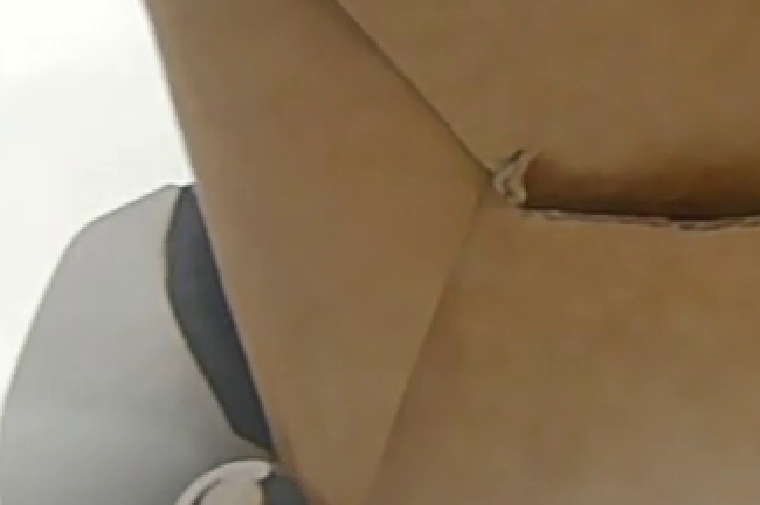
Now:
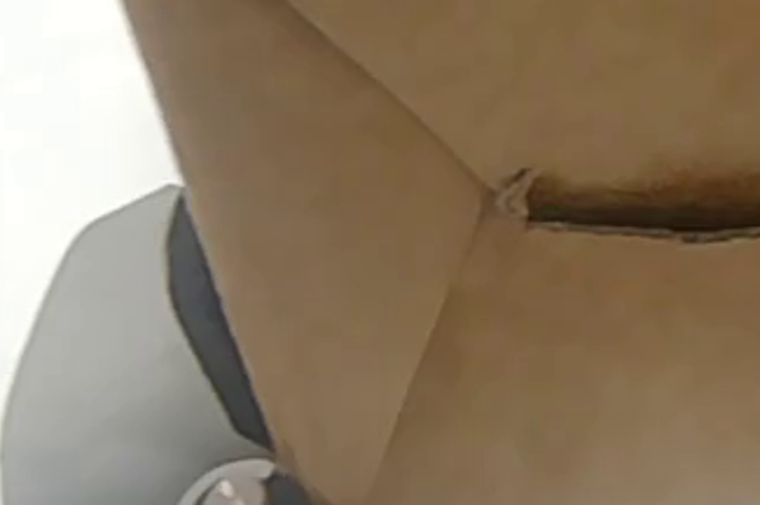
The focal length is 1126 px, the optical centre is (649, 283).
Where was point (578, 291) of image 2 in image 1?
moved
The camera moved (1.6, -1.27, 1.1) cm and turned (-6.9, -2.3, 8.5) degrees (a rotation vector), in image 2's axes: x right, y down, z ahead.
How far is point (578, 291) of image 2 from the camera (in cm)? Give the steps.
Same point in image 1: it moved, so can't triangulate
Depth by eye ~ 8.6 cm
